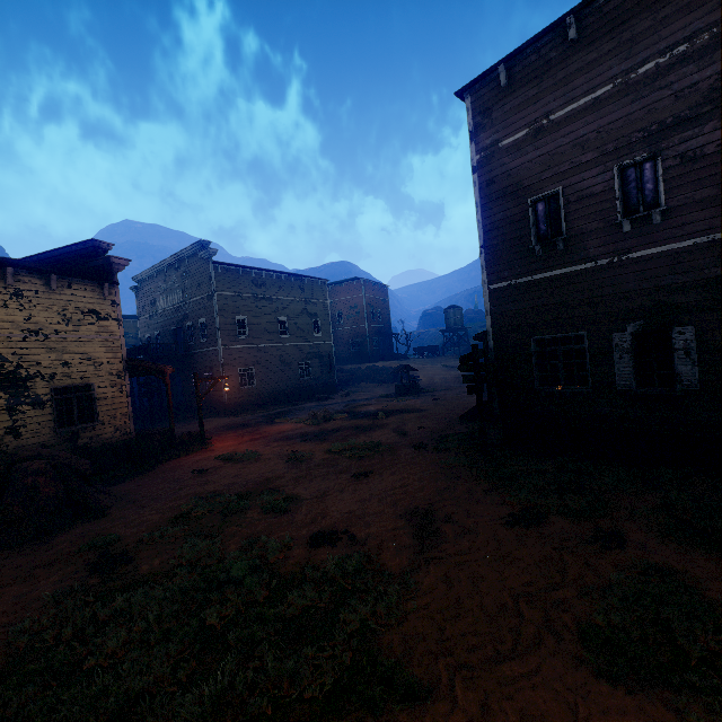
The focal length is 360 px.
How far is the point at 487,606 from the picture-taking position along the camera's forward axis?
4.53 m

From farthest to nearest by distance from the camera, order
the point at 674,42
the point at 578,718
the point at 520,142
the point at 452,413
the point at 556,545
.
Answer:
the point at 452,413 > the point at 520,142 > the point at 674,42 > the point at 556,545 > the point at 578,718

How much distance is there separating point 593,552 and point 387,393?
25548 millimetres

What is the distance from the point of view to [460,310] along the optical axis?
1898 inches

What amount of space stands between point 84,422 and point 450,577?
14707 mm

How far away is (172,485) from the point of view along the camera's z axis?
11.1 m

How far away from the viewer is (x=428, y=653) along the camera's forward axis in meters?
3.94

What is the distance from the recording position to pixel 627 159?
27.4 feet

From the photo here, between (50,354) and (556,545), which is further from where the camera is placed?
(50,354)

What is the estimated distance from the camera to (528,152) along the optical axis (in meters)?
9.96

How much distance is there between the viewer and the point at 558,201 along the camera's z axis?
9.65 m

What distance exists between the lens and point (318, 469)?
11.1 meters

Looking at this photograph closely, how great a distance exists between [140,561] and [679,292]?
12274mm

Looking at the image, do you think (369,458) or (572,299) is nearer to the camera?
(572,299)

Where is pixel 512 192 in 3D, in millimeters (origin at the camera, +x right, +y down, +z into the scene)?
(4364, -4851, 10383)

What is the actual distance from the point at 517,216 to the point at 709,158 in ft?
13.0

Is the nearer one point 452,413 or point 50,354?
point 50,354

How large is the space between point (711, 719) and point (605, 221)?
30.0ft

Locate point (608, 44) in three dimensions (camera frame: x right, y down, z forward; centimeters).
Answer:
(579, -740, 845)

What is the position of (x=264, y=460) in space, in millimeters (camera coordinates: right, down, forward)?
(-3438, 3559, 12867)

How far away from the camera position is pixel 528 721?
313cm

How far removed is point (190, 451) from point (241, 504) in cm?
813

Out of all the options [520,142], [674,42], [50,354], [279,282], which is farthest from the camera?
[279,282]
